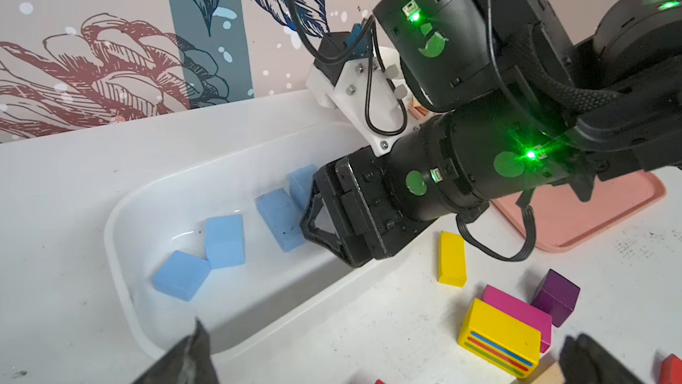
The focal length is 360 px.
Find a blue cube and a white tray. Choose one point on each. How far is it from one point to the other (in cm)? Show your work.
Blue cube: at (178, 278), depth ≈ 29.2 cm
White tray: at (258, 301), depth ≈ 30.5 cm
Offset across the image ≈ 6.3 cm
Depth offset = 30.5 - 29.2 = 1.3 cm
Straight-line distance = sqrt(offset across the image^2 + depth offset^2) = sqrt(6.3^2 + 1.3^2) = 6.4 cm
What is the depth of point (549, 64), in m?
0.161
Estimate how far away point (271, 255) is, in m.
0.339
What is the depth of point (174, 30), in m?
0.451
